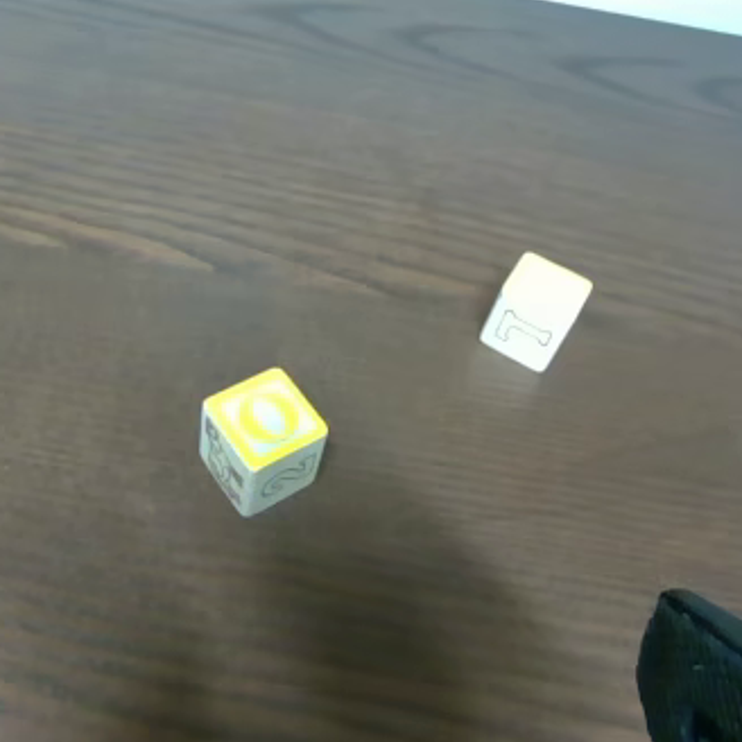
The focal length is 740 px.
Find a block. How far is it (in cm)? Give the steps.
Pixel: (261, 426)
Edge pixels: (234, 388), (293, 492)
Size in pixels = √((293 − 234)² + (492 − 388)²) = 120 px
Real size ≈ 3.9 cm
Depth = focal length × real size ÷ size in pixels = 740 × 3.9 ÷ 120 = 24.1 cm
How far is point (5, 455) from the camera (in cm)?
24.1
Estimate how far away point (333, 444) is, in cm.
26.2
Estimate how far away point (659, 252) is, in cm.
36.5
